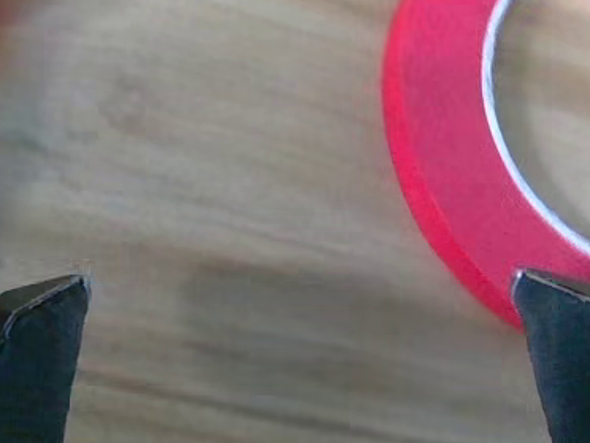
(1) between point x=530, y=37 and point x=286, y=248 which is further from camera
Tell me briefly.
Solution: Point x=530, y=37 sits farther back.
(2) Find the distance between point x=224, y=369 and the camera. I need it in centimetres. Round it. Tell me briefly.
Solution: Around 12 centimetres.
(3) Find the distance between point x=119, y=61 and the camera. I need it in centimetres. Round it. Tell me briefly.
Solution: Looks like 13 centimetres.
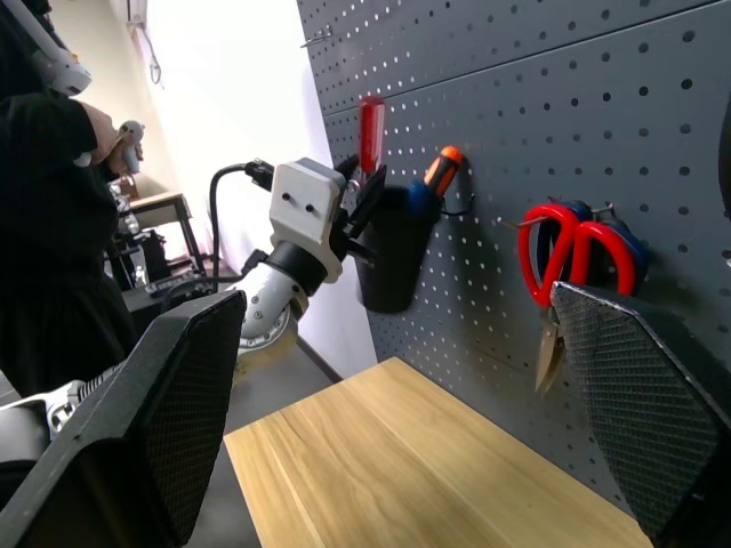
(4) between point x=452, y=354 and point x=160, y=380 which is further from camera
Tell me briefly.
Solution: Point x=452, y=354 sits farther back.
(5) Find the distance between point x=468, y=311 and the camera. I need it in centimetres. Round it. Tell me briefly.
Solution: Around 53 centimetres.
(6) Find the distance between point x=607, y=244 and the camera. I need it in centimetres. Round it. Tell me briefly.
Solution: Looks like 28 centimetres.
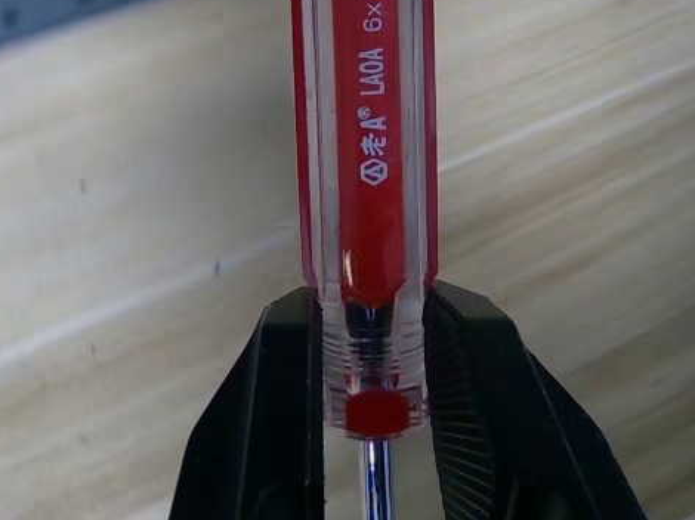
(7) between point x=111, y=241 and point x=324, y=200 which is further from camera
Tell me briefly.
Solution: Point x=111, y=241 sits farther back.
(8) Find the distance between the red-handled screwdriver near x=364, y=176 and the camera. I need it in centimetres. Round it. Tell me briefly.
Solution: Around 9 centimetres.
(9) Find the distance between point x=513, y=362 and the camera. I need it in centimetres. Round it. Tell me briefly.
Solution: Looks like 7 centimetres.
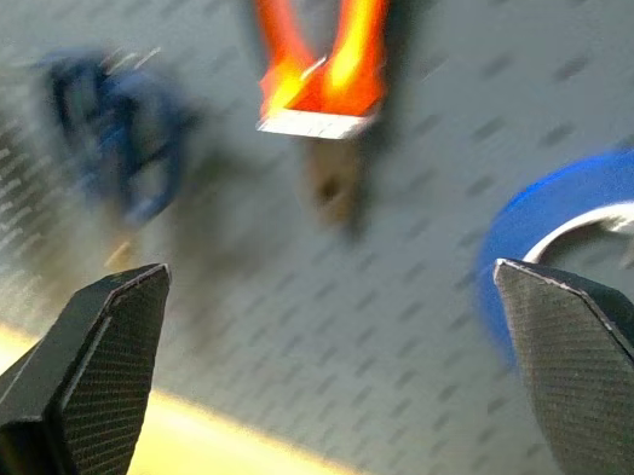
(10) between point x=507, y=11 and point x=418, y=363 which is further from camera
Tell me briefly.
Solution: Point x=418, y=363 sits farther back.
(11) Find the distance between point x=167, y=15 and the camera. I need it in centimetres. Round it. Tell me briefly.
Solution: Around 23 centimetres.
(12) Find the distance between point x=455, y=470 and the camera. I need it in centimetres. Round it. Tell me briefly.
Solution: Looks like 32 centimetres.
